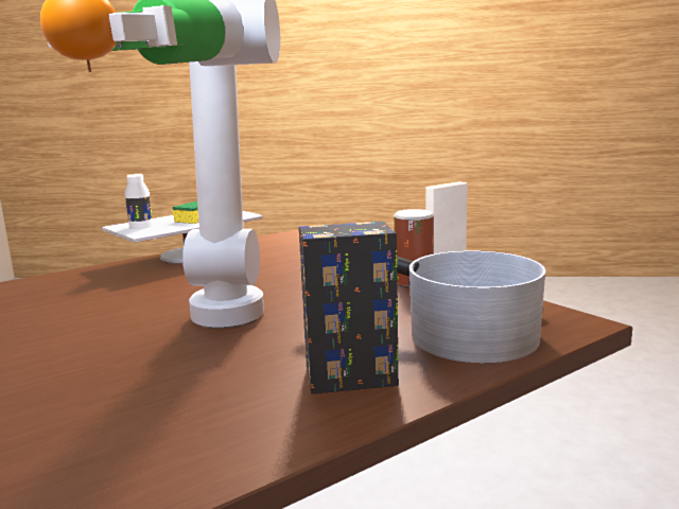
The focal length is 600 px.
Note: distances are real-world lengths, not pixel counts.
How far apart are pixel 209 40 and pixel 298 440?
1.362 ft

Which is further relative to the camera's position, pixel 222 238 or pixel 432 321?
pixel 222 238

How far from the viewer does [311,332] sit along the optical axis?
0.636 metres

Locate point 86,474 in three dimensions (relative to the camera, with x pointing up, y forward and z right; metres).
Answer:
(-0.194, 0.527, -0.222)

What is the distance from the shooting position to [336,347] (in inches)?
25.38

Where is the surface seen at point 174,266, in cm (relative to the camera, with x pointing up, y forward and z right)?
(-2.4, 119.0, -32.7)

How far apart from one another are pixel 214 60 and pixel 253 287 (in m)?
0.349

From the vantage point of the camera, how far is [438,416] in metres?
0.612

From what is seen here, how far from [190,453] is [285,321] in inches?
13.20

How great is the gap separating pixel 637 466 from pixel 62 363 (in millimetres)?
1881

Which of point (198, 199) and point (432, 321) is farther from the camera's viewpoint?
point (198, 199)

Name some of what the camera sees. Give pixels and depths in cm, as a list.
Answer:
- pot [474, 310]: 69.8 cm
- bottle [138, 203]: 116.9 cm
- box [350, 305]: 63.5 cm

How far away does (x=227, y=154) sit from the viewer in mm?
833

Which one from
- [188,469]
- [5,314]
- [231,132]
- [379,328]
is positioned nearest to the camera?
[188,469]

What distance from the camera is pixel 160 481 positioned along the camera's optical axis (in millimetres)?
513

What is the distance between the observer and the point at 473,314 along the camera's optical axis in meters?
0.700

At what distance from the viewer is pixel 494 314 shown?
69.7 cm

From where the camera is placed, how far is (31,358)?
0.776 m
